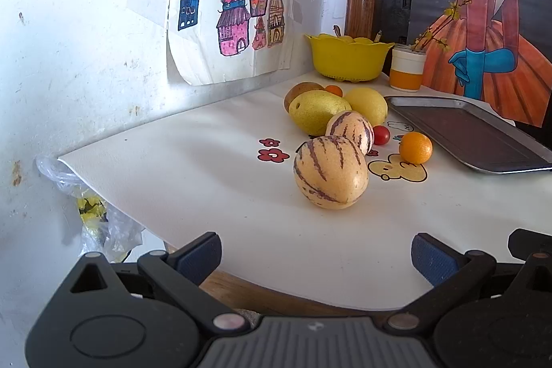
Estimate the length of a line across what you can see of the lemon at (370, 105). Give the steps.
Physical size ≈ 5.5 cm
Endpoints: (351, 89), (385, 117)
Size in the image = √((385 - 351)² + (117 - 89)²) = 44 px
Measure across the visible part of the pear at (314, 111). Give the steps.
Physical size ≈ 5.3 cm
Endpoints: (298, 126), (333, 94)
Size in the image = √((333 - 298)² + (126 - 94)²) = 47 px
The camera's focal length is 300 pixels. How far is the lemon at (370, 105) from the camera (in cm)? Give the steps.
Depth = focal length · physical size / size in the image = 300 · 5.5 / 44 = 37.5 cm
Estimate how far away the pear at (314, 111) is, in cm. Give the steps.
Depth = focal length · physical size / size in the image = 300 · 5.3 / 47 = 33.8 cm
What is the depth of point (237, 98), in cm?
42.8
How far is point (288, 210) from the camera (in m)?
0.210
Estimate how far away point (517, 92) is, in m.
0.878
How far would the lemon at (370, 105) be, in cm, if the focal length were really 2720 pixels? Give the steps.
Depth = focal length · physical size / size in the image = 2720 · 5.5 / 44 = 340.0 cm
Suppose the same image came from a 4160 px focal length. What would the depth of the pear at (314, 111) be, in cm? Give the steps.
Depth = focal length · physical size / size in the image = 4160 · 5.3 / 47 = 469.1 cm
